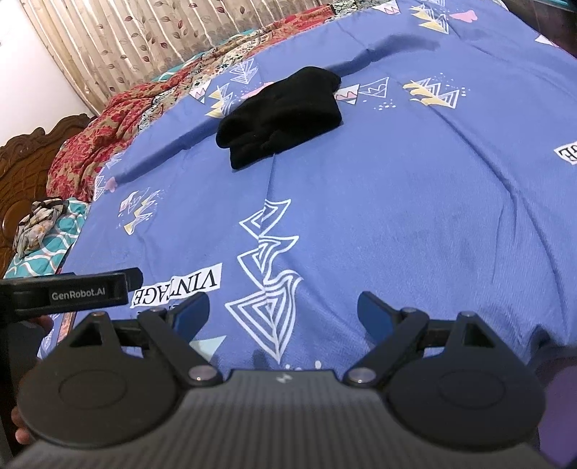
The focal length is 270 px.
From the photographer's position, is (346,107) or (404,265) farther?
(346,107)

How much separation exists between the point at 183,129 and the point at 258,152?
1.187 ft

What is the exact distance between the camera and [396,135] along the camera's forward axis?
309mm

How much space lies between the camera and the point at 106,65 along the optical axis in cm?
111.2

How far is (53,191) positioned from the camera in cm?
85.1

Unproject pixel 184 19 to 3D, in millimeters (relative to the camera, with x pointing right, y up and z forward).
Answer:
(-497, 1083, 981)

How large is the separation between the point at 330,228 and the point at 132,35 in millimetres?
1585

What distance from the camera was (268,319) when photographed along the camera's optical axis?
22.8 cm

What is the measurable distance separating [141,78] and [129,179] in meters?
0.915

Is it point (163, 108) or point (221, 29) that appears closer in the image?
point (163, 108)

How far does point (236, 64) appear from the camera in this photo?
648 mm

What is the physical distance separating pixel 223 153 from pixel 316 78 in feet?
0.829

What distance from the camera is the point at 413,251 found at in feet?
0.667

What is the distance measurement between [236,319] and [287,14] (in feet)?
4.687

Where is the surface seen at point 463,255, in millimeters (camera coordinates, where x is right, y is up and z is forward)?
(141, -18, 175)

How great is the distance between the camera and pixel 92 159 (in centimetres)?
86.2

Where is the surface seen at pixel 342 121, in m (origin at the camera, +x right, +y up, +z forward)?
(0.096, 0.178, 0.398)

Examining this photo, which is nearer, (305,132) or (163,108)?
(305,132)

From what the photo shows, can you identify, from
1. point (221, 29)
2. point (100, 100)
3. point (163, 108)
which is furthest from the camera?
point (100, 100)

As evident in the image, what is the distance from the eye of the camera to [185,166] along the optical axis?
1.949 ft

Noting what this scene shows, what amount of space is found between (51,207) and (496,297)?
3.672ft

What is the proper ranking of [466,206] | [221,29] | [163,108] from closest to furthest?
[466,206] → [163,108] → [221,29]

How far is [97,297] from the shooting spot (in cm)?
12.6
